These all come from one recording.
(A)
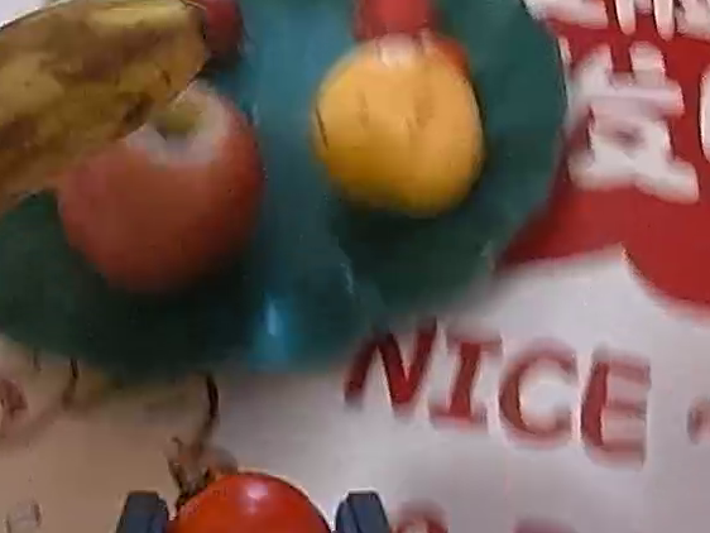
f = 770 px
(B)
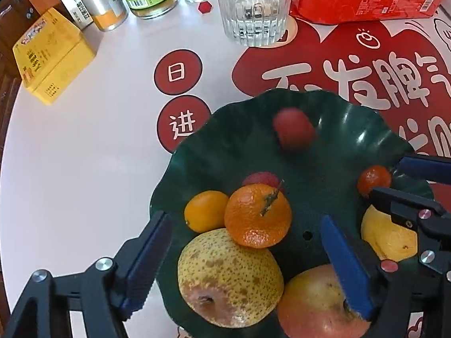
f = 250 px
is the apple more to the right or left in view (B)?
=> Right.
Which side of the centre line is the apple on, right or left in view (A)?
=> Left.
